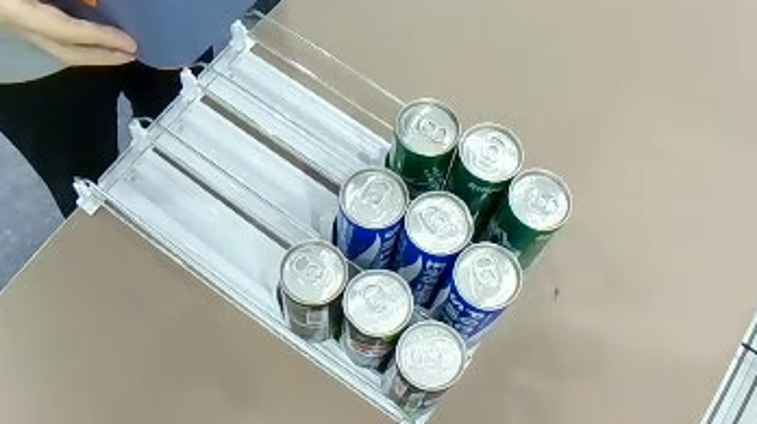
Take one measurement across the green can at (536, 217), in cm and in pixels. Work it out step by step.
True size: about 4.7 cm
Opposite edges: (506, 195), (555, 232)
Size in pixels = sqrt((555 - 506)^2 + (232 - 195)^2) = 61 px
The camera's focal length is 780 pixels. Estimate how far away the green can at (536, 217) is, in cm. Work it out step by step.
Depth = focal length * true size / size in pixels = 780 * 4.7 / 61 = 60.1 cm
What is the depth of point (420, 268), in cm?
59.9
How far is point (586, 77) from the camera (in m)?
0.810
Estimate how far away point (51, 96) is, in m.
0.863
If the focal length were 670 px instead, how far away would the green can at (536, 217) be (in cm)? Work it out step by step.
Depth = focal length * true size / size in pixels = 670 * 4.7 / 61 = 51.6 cm
